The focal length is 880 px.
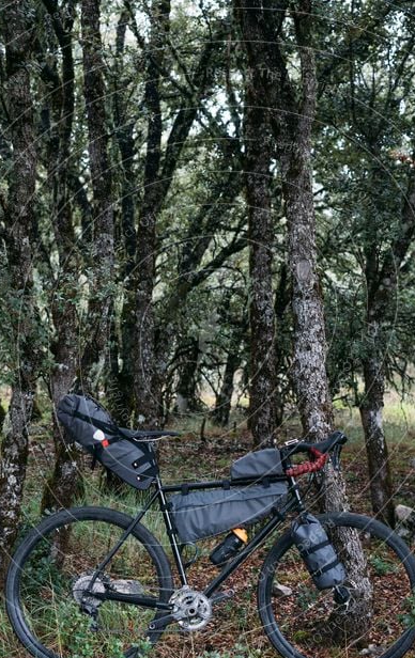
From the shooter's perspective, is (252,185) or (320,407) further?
(252,185)

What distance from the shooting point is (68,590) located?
6.60 metres

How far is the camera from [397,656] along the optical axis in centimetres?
574

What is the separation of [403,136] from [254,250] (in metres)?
2.72

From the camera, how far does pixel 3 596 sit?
6498 millimetres

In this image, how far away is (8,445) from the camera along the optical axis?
6686mm

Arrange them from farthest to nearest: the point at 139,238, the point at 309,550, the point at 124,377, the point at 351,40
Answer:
the point at 124,377, the point at 139,238, the point at 351,40, the point at 309,550

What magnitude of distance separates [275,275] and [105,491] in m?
6.13

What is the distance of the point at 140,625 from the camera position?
6.11 m

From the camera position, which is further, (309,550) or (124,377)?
(124,377)

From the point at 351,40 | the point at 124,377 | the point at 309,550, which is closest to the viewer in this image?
the point at 309,550

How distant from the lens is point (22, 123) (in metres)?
7.02

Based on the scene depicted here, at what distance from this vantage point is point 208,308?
13667 mm

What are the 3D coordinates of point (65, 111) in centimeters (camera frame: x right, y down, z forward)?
(-178, -273, 1119)

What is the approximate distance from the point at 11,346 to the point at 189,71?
279 inches

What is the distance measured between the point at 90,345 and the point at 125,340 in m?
4.29

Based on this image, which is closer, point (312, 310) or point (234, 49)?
point (312, 310)

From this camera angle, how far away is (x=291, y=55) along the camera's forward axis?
1270 cm

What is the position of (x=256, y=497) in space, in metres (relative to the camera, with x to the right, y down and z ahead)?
(0.33, 1.13, 5.86)

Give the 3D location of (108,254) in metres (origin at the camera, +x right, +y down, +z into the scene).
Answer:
(-0.89, -0.66, 7.91)

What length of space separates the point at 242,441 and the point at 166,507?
832cm

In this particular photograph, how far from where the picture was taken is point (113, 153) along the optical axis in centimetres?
1304

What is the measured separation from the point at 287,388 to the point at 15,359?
249 inches
